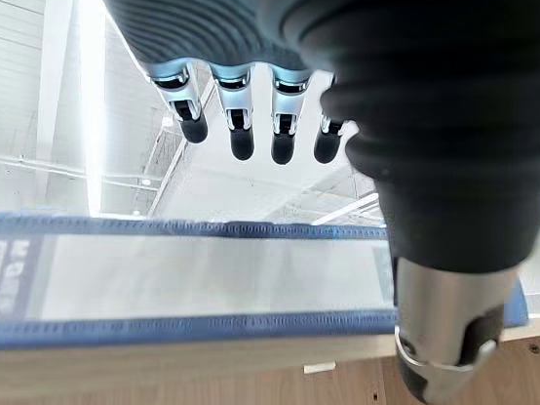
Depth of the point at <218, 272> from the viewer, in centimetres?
roughly 9.5 centimetres
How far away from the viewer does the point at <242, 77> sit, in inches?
roughly 4.9 inches
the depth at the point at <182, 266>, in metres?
roughly 0.092 metres
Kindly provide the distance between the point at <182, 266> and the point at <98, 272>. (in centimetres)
roughly 2.3 centimetres
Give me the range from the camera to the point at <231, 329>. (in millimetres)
roughly 88 millimetres
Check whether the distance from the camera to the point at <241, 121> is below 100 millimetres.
nope
